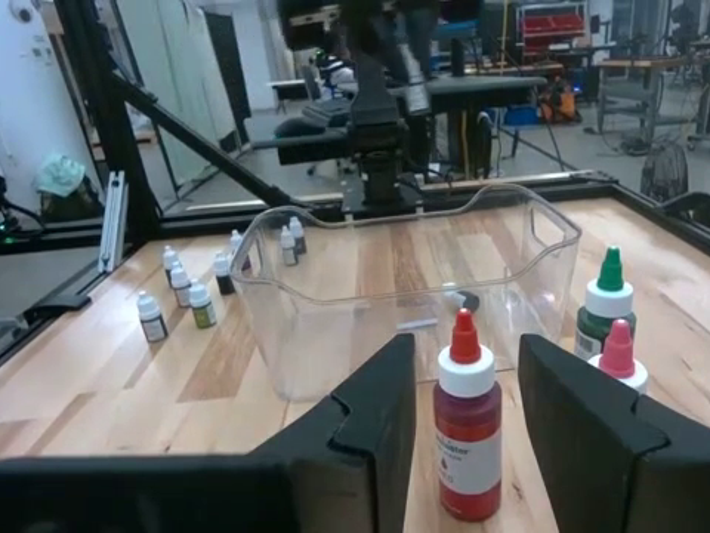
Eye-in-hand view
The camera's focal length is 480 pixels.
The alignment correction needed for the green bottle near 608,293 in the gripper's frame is 101 mm to the right and 59 mm down.
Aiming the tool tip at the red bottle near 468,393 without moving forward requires 11 mm to the right and 77 mm down.
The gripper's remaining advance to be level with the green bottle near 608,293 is 167 mm.
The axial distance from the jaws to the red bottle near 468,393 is 93 mm.
